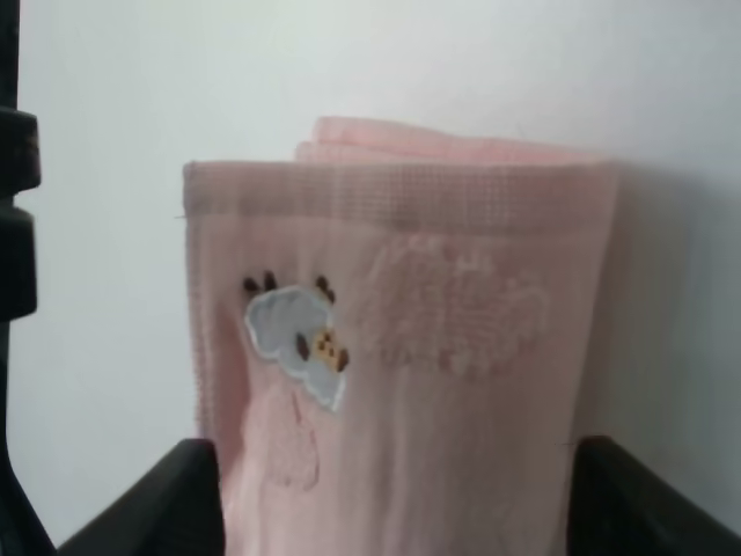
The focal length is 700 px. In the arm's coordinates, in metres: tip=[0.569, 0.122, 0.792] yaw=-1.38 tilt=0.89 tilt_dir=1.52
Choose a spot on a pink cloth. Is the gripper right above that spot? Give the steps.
Pink cloth: pixel (459, 269)
Where the gripper would land: (539, 395)
Gap right in the image ≈ -0.013 m
Gap up in the image ≈ 0.027 m
Image right, in the arm's axes = (cos(yaw), sin(yaw)) = (cos(-1.38), sin(-1.38)) = (0.190, -0.982)
Image up, in the arm's axes = (-sin(yaw), cos(yaw)) = (0.982, 0.190)
Move = gap right · image right + gap up · image up = -0.013 · (0.190, -0.982) + 0.027 · (0.982, 0.190) = (0.024, 0.018) m
New position = tip + move = (0.569, 0.122) + (0.024, 0.018) = (0.593, 0.140) m
Distance to move = √(0.024² + 0.018²) = 0.030 m
Lined up (within 0.02 m)? 0.030 ≥ 0.02, so no
